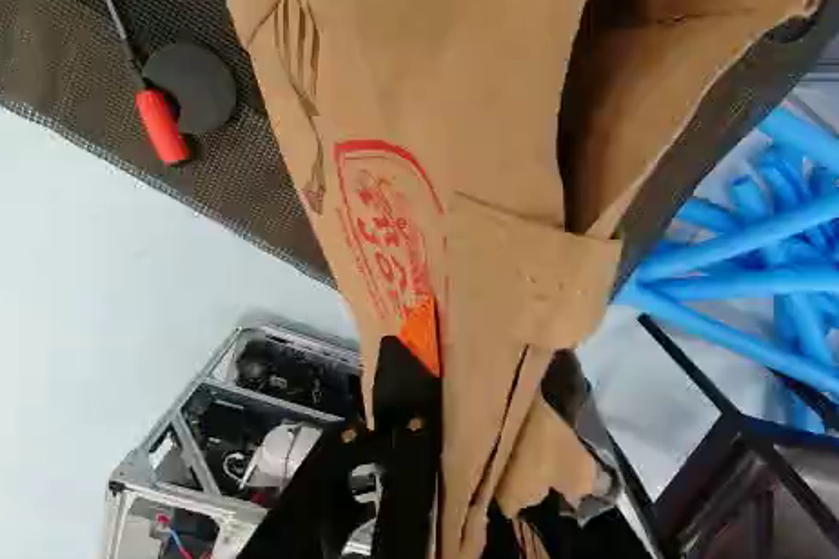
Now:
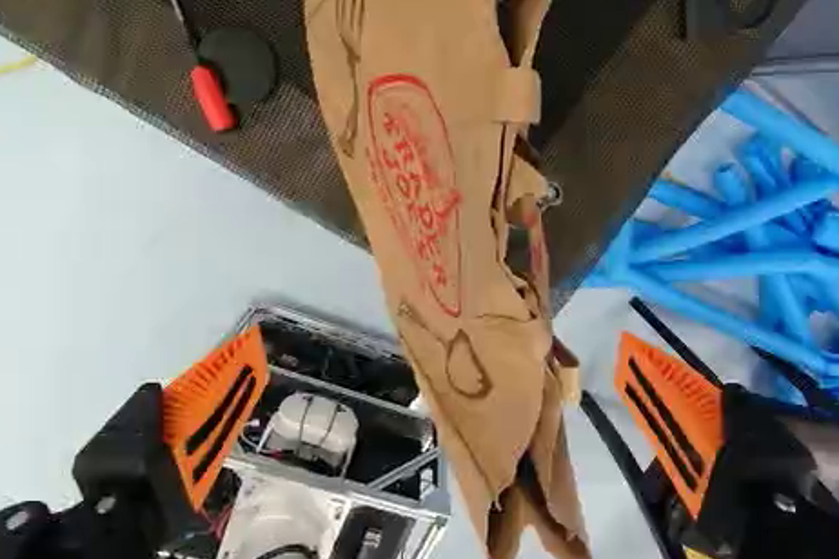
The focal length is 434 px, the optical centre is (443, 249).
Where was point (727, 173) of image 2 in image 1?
[744, 185]
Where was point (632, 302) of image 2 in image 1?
[640, 318]
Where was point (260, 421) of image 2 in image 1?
[244, 455]
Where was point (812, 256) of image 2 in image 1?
[834, 274]
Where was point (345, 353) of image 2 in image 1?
[337, 373]
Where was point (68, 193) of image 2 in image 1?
[44, 207]
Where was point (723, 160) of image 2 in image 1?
[739, 171]
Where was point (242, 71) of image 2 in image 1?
[195, 96]
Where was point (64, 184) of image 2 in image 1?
[40, 198]
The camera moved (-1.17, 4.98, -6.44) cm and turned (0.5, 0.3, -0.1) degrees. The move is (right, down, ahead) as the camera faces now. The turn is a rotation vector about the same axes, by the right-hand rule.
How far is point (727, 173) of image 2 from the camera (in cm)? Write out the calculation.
Match in image 1: (744, 185)
Lens distortion: small
With the camera's turn undone = (744, 185) rotated by (-0.5, -0.3, 0.1) degrees = (740, 190)
Parallax in y = 190 - 173 = 17 px
Pixels from centre = 190 - 249 = -59 px
Depth = (focal length * move down - pixels from centre * move ahead) / parallax = (434 * 4.98 - (-59) * (-6.44)) / 17 = (2161.32 - 379.96) / 17 = 1781.36 / 17 = 104.8 cm
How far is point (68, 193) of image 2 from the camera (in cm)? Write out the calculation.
Match in image 1: (44, 207)
Lens distortion: small
With the camera's turn undone = (44, 207) rotated by (-0.5, -0.3, 0.1) degrees = (40, 210)
Parallax in x = 40 - 68 = -28 px
Pixels from centre = 40 - 443 = -403 px
Depth = (focal length * move right - pixels from centre * move ahead) / parallax = (434 * (-1.17) - (-403) * (-6.44)) / (-28) = (-507.78 - 2595.32) / (-28) = -3103.1 / (-28) = 110.8 cm
